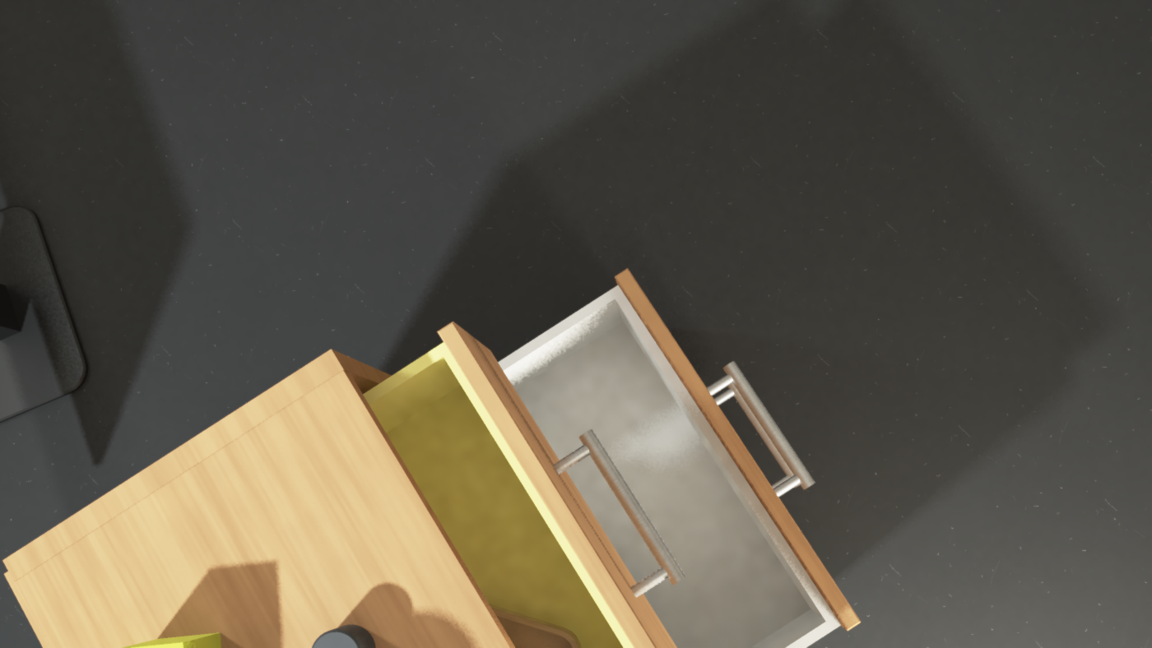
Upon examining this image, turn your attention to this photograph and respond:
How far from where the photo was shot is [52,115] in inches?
54.77

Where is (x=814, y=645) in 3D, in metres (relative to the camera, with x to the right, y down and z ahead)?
(0.235, 0.318, 1.234)

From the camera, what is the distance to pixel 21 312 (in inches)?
53.15

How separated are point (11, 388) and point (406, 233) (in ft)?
1.491

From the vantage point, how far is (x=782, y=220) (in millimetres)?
1299

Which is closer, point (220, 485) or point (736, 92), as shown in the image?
point (220, 485)

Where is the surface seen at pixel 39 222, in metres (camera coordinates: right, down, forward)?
(-0.588, -0.111, 1.371)

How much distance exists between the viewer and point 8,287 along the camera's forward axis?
1.356 metres

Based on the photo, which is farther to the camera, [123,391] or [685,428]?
[123,391]

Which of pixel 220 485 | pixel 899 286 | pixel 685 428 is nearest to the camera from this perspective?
pixel 220 485

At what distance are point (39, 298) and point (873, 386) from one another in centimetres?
88.9

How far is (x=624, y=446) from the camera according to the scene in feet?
3.583

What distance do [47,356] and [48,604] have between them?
0.630 meters

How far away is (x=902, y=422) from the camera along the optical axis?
1.258 metres

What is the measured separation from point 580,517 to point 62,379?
2.524 feet

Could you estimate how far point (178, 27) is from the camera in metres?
1.393

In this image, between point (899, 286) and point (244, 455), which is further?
point (899, 286)

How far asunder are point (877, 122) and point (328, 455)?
766 millimetres

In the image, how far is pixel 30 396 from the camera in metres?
1.335

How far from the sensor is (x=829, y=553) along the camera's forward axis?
1.246m

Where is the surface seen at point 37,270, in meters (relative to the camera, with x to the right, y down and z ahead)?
(-0.584, -0.058, 1.355)

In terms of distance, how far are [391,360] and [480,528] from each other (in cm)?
42.6

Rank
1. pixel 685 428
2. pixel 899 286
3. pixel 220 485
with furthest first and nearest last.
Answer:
pixel 899 286 → pixel 685 428 → pixel 220 485
